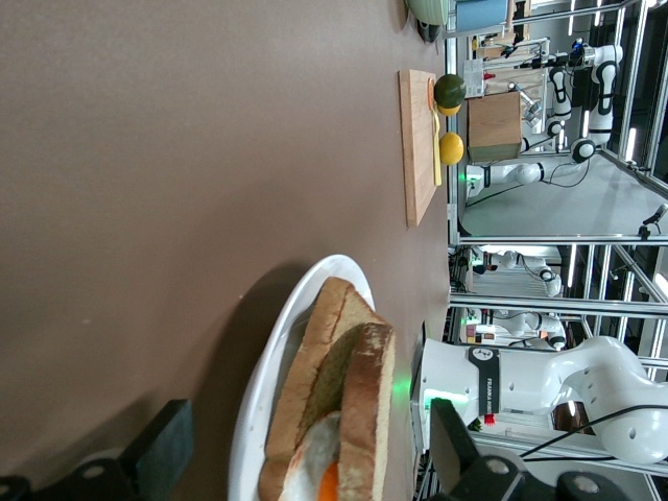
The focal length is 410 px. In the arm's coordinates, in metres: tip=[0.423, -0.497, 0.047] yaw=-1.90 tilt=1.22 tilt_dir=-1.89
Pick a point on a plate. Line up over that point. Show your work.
Plate: pixel (244, 443)
Spot straight below the gripper: (250, 398)
Error right in the picture: about 0.001 m
Error up in the picture: about -0.022 m
Picture right, in the arm's axes = (cos(yaw), sin(yaw)) = (cos(-1.90), sin(-1.90)) = (-0.323, -0.946)
Picture up, in the arm's axes = (-sin(yaw), cos(yaw)) = (0.946, -0.323)
Move = error right * picture right + error up * picture up = 0.001 * (-0.323, -0.946) + (-0.022) * (0.946, -0.323) = (-0.021, 0.006) m
Goal = tip + move = (0.423, -0.497) + (-0.021, 0.006) = (0.402, -0.491) m
Distance to move = sqrt((-0.021)^2 + 0.006^2) = 0.022 m
Lined up to begin with (within 0.02 m)? 0.022 >= 0.02, so no
